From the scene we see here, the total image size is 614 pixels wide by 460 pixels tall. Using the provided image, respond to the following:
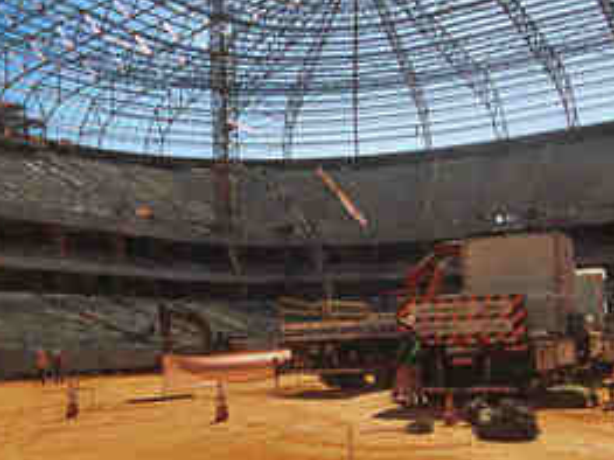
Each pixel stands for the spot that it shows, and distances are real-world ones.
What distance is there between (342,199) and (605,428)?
52969 mm

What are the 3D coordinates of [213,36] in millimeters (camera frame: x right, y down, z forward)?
(-5501, -11307, 50229)

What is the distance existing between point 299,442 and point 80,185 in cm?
4557

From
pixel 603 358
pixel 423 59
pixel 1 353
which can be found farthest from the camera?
pixel 423 59

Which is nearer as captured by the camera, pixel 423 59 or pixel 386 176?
pixel 423 59

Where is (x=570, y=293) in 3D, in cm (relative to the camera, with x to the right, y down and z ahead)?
(565, 131, 2034)

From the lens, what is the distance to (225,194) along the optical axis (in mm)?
58954

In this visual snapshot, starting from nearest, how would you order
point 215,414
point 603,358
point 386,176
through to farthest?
point 215,414, point 603,358, point 386,176

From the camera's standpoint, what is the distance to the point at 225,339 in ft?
132

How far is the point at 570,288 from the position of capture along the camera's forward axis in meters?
20.4

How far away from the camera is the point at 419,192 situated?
66.0 metres

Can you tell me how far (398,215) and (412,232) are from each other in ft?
8.43

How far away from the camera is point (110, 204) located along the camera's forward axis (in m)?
55.6

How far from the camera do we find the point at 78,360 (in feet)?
125

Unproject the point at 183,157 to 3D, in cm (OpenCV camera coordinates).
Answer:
(-957, -556, 6641)

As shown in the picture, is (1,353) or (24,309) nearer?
(1,353)

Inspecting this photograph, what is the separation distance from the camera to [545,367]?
58.0 ft

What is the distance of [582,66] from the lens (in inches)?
2269

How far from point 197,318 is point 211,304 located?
2505 centimetres

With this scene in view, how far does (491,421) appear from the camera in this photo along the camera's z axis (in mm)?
12604

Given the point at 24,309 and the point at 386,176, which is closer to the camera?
the point at 24,309

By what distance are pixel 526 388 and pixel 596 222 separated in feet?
145

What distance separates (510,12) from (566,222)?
51.6 ft
